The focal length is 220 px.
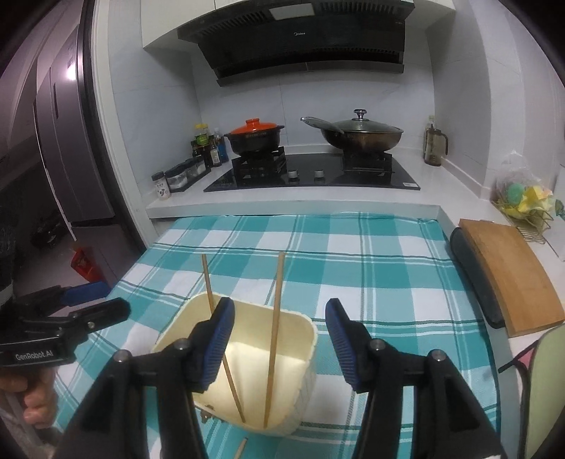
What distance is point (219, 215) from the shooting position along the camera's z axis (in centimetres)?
68.0

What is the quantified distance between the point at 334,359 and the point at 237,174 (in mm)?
736

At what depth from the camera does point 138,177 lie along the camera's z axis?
69.2 centimetres

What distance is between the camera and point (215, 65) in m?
0.71

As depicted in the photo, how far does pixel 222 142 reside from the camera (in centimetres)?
105.0

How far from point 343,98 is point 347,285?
90.3cm

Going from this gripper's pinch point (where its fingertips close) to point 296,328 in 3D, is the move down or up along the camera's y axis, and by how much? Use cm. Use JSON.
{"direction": "down", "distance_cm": 5.5}

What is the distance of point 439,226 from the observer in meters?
0.47

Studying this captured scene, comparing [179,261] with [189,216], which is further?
[189,216]

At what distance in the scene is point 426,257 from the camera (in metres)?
0.40

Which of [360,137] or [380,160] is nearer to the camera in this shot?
[360,137]

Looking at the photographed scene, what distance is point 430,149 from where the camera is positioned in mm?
741

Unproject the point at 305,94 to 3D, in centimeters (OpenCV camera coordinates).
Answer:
(12.7, -72.2, 85.6)

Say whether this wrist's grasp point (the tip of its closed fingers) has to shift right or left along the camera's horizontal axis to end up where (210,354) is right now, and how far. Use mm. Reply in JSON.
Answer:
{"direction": "left", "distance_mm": 30}

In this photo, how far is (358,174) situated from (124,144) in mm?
862

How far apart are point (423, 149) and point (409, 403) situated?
110.8 centimetres

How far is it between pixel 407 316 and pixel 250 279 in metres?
0.31

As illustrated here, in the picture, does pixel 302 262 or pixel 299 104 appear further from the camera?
pixel 299 104

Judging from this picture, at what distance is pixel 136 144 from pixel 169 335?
784 millimetres

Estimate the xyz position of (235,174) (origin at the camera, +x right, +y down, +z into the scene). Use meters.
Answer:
(-0.172, -0.280, 0.824)

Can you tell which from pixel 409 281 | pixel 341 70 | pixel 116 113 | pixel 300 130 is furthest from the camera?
pixel 300 130

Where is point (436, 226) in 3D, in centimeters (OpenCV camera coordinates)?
(43.1, -4.8, 47.6)

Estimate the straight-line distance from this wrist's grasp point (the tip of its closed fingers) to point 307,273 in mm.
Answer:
305

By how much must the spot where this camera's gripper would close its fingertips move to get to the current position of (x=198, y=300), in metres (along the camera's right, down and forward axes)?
(-0.101, 0.034, 0.123)

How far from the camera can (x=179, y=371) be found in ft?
0.20

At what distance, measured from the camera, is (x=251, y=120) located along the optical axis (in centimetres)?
75.2

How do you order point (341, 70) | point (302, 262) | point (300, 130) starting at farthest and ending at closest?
point (300, 130)
point (341, 70)
point (302, 262)
